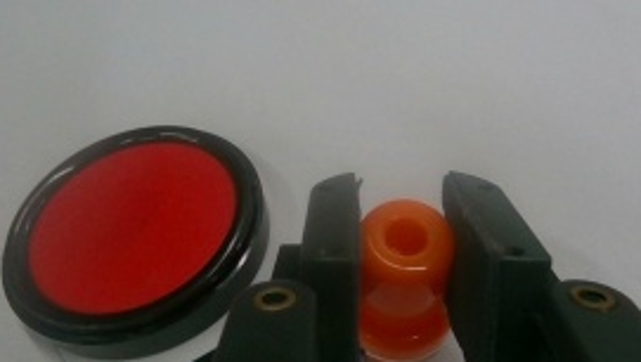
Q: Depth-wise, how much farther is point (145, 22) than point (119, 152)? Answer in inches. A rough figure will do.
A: My estimate is 3 inches.
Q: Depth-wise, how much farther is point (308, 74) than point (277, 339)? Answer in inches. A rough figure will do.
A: My estimate is 5 inches.
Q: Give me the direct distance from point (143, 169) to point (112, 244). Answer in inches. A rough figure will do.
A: It comes to 1 inch.
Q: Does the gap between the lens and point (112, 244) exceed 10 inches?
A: no
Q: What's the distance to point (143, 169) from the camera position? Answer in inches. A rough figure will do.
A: Point (143, 169) sits about 6 inches away.
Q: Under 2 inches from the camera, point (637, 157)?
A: no
